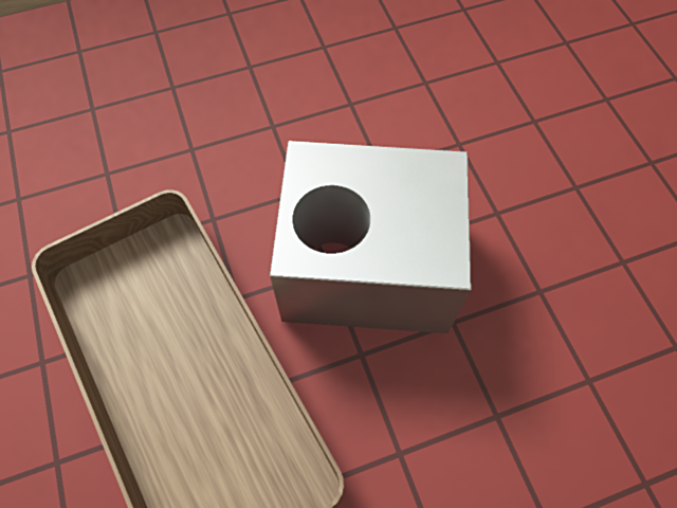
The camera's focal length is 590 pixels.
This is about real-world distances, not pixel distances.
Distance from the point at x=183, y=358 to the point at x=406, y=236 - 11.6cm
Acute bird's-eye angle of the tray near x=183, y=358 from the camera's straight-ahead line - 31 degrees
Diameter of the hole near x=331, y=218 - 3.2cm
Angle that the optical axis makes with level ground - 64 degrees
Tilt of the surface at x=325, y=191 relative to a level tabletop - 89 degrees
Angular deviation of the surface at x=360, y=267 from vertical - 90 degrees
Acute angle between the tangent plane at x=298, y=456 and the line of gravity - 90 degrees
